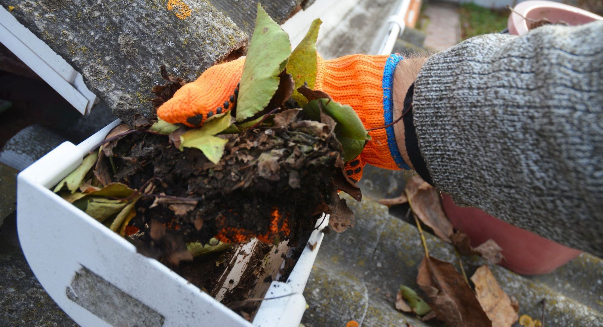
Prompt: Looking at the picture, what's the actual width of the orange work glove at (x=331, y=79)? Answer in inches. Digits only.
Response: 3.8

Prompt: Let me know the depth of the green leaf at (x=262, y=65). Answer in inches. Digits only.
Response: 11.7

